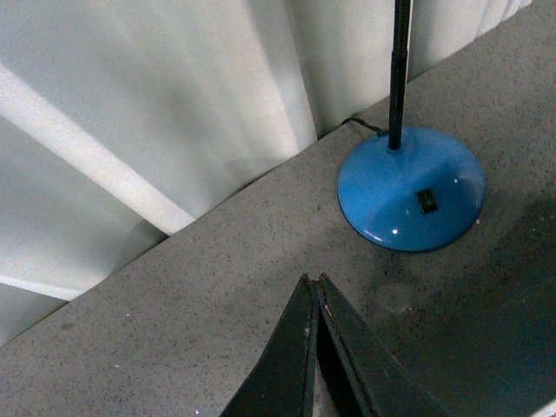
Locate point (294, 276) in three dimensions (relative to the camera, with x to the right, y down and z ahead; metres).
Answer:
(0.017, 0.062, 0.344)

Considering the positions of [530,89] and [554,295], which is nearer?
[554,295]

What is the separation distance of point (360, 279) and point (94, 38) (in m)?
0.287

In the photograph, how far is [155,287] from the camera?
38.1 centimetres

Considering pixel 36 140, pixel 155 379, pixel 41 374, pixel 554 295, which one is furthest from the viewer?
pixel 41 374

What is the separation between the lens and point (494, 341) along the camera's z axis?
10.72 inches

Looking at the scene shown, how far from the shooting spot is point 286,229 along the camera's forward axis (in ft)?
1.221

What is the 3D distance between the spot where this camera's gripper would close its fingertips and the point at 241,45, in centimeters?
23.4

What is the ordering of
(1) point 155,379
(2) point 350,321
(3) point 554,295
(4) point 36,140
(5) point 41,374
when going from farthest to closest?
(5) point 41,374 > (1) point 155,379 > (3) point 554,295 > (4) point 36,140 > (2) point 350,321

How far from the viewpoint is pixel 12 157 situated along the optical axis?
262mm

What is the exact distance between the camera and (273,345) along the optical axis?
7.0cm

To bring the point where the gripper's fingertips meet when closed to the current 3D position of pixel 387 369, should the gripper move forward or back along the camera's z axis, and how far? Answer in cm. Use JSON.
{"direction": "back", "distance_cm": 3.7}

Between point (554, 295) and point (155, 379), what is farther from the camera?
point (155, 379)

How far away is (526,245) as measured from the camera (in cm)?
30.1

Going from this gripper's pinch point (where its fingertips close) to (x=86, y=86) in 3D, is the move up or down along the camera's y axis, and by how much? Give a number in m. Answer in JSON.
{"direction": "up", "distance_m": 0.108}

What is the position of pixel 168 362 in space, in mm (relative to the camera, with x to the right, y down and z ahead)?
(-107, 146, 337)

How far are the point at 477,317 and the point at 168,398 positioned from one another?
283mm

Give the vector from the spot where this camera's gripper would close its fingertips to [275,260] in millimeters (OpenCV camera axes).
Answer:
(-12, 29, 256)

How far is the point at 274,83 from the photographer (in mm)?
315

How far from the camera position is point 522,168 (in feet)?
1.100

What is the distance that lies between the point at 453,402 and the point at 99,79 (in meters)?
0.355

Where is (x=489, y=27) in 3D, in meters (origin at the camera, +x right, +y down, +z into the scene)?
(0.260, -0.228, 0.420)

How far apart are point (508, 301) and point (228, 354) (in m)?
0.248

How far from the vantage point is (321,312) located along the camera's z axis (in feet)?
0.268

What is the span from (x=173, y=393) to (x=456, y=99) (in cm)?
42.9

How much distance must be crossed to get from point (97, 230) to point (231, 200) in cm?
14.6

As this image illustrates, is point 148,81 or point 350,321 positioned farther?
point 148,81
